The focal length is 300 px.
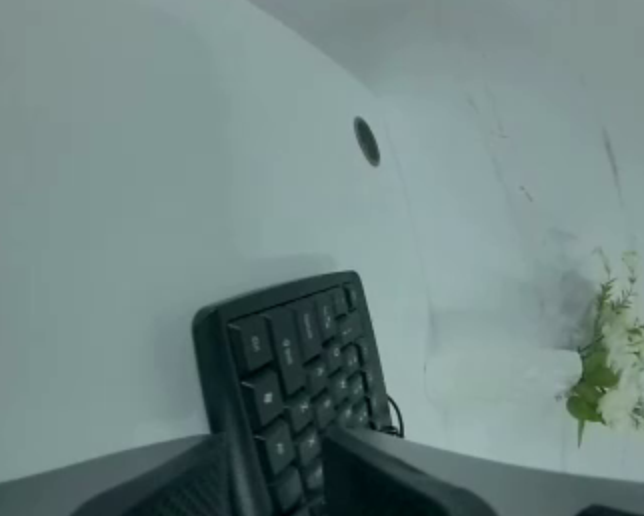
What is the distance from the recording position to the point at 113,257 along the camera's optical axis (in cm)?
11.2

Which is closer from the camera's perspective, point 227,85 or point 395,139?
point 227,85

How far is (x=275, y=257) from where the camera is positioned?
8.01 inches

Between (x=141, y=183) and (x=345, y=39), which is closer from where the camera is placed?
(x=141, y=183)

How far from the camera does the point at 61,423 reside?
78mm

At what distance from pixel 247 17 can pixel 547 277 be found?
49.4cm

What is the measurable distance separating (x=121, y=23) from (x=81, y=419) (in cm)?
20.8

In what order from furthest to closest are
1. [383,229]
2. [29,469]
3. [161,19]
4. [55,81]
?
[383,229] → [161,19] → [55,81] → [29,469]

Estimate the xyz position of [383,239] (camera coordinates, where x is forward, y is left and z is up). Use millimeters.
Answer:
(368, -74, 23)

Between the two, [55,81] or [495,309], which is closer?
[55,81]

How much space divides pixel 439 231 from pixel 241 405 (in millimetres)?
424

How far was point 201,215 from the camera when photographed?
158mm

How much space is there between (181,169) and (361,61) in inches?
16.79

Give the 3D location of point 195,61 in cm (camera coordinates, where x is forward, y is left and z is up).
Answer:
(17.4, 8.1, 13.5)

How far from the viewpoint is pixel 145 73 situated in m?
0.140

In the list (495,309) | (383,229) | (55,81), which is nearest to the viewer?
(55,81)

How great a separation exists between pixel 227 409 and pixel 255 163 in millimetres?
160

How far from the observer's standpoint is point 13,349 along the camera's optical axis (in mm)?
71

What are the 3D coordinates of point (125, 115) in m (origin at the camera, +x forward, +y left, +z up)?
(0.127, 0.098, 0.075)

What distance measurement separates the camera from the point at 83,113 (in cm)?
10.8

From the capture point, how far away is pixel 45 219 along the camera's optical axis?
0.294 ft

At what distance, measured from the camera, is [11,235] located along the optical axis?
0.078m

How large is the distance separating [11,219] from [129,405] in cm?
9.0
